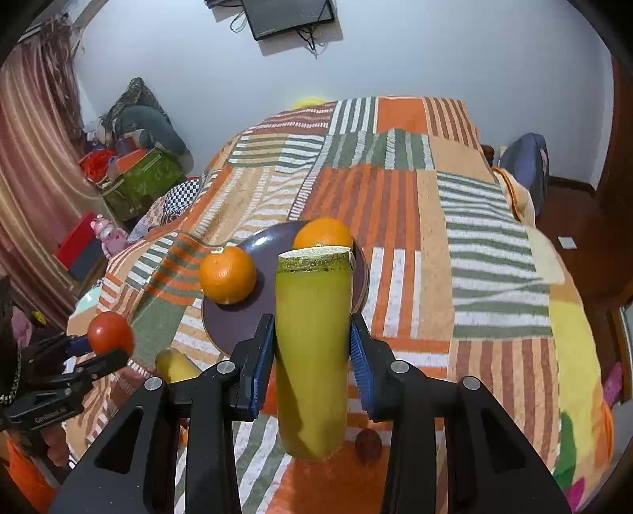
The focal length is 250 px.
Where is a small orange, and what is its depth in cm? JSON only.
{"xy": [227, 272], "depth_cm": 24.8}
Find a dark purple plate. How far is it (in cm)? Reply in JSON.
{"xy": [229, 325], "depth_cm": 25.4}
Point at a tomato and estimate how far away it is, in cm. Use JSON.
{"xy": [108, 331], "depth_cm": 14.7}
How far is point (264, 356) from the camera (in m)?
0.086
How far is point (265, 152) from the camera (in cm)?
47.0
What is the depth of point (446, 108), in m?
0.438
